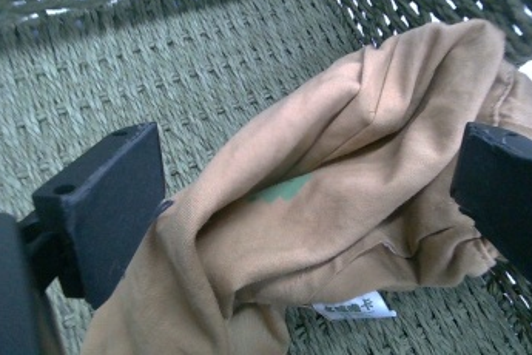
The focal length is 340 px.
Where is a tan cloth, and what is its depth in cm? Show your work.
Location: (323, 193)
Edges: (255, 118), (372, 290)
Apparent span = √((372 − 255)² + (290 − 118)²) = 208 px
Real span ≈ 7.2 cm
Distance from the camera = focal length × real span ÷ apparent span = 340 × 7.2 ÷ 208 = 11.8 cm
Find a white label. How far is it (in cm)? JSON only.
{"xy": [353, 307], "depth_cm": 11.5}
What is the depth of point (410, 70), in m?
0.123
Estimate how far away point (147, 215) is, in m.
0.086
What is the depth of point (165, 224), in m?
0.095
